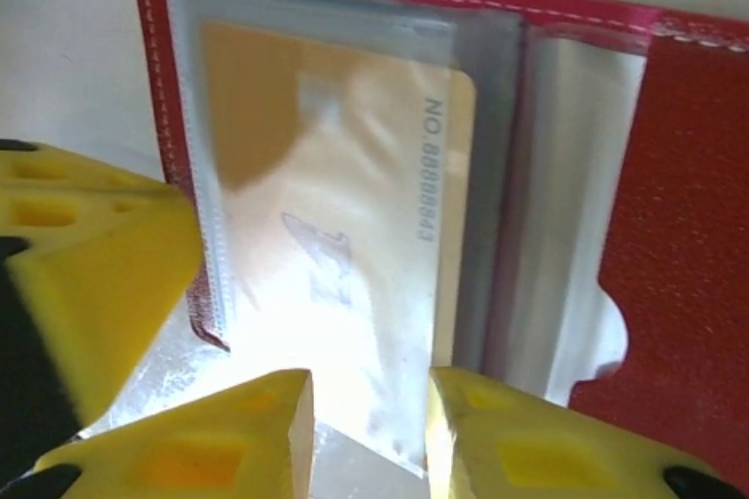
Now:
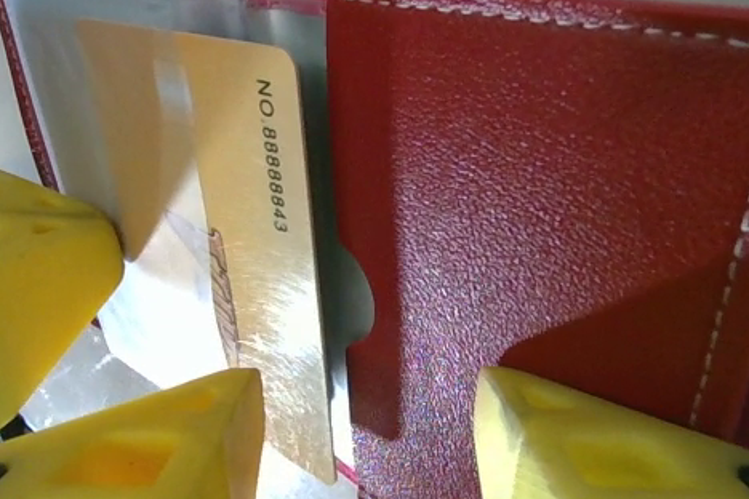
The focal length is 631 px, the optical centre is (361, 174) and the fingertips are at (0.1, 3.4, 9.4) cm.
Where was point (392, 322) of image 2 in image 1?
[649, 358]
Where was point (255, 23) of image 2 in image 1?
[535, 52]
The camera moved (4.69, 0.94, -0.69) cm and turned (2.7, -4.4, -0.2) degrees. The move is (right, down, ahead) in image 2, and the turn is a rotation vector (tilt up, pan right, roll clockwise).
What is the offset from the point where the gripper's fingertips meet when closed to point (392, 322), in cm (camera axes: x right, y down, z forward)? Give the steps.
In image 1: (649, 358)
Lens distortion: small
Without the rotation = (649, 358) rotated by (-2.7, 4.4, 0.2) degrees = (714, 400)
Shift in x = 714 - 392 = 322 px
Pixels from centre = 714 - 361 = 353 px
Depth = (focal length * move right - pixels from centre * move ahead) / shift = (631 * 4.69 - 353 * (-0.69)) / 322 = (2959.39 - (-243.57)) / 322 = 3202.96 / 322 = 9.9 cm
Right of the camera = (x - centre x) * depth / focal length = (392 - 361) * 9.9 / 631 = 0.5 cm
Down from the camera = (y - centre y) * depth / focal length = (322 - 174) * 9.9 / 631 = 2.3 cm
Offset = (right, down, depth) - fingertips = (0.5, 2.3, 9.9) - (0.1, 3.4, 9.4) = (0.4, -1.1, 0.5) cm
Between the fingers? maybe
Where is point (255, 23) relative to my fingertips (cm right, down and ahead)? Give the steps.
In image 1: (535, 52)
Lens distortion: small
Without the rotation = (535, 52) rotated by (-2.7, 4.4, 0.2) degrees = (587, 81)
Shift in x = 587 - 255 = 332 px
Pixels from centre = 587 - 361 = 226 px
Depth = (focal length * move right - pixels from centre * move ahead) / shift = (631 * 4.69 - 226 * (-0.69)) / 332 = (2959.39 - (-155.94)) / 332 = 3115.33 / 332 = 9.4 cm
Right of the camera = (x - centre x) * depth / focal length = (255 - 361) * 9.4 / 631 = -1.6 cm
Down from the camera = (y - centre y) * depth / focal length = (23 - 174) * 9.4 / 631 = -2.2 cm
Offset = (right, down, depth) - fingertips = (-1.6, -2.2, 9.4) - (0.1, 3.4, 9.4) = (-1.7, -5.6, 0.0) cm
Between the fingers? no
